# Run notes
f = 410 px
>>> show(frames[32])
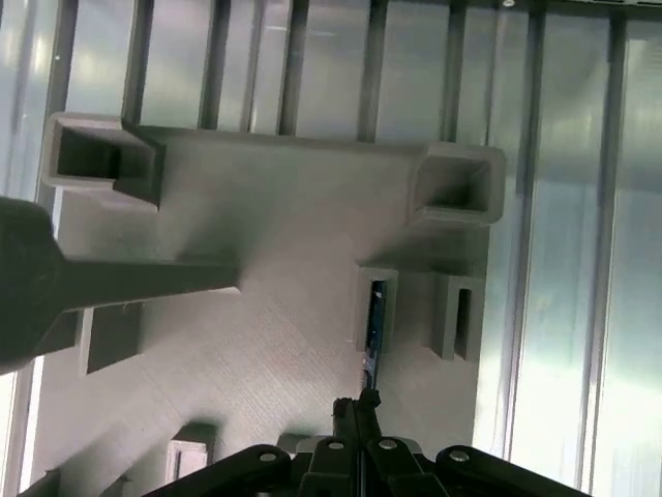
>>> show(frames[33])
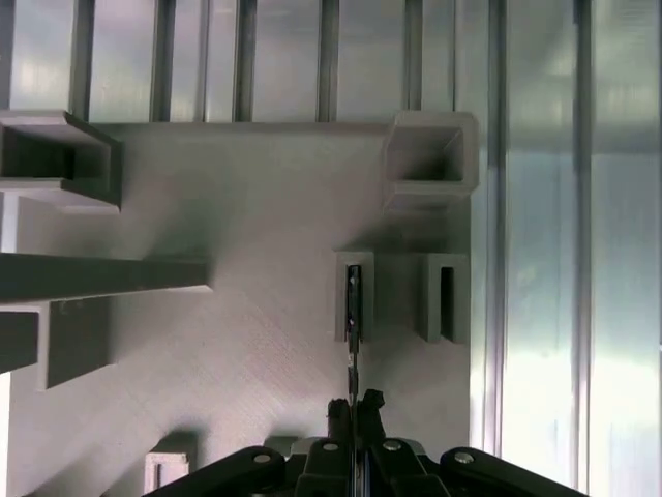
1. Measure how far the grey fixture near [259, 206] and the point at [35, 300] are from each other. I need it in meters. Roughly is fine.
roughly 0.11 m
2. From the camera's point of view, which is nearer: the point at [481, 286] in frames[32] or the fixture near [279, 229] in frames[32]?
the point at [481, 286] in frames[32]
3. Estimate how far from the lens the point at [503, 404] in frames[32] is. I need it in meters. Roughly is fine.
roughly 0.19 m
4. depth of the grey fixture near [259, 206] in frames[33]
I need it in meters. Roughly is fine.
roughly 0.19 m
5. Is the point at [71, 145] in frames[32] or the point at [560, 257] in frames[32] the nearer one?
the point at [71, 145] in frames[32]
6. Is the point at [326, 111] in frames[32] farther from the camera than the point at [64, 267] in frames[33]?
yes
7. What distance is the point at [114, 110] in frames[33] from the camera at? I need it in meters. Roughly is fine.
roughly 0.20 m
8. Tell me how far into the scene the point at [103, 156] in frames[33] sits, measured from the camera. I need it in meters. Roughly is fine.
roughly 0.18 m
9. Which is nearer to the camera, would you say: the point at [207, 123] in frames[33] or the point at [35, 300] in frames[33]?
the point at [35, 300] in frames[33]
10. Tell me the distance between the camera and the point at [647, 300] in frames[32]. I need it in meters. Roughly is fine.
roughly 0.19 m
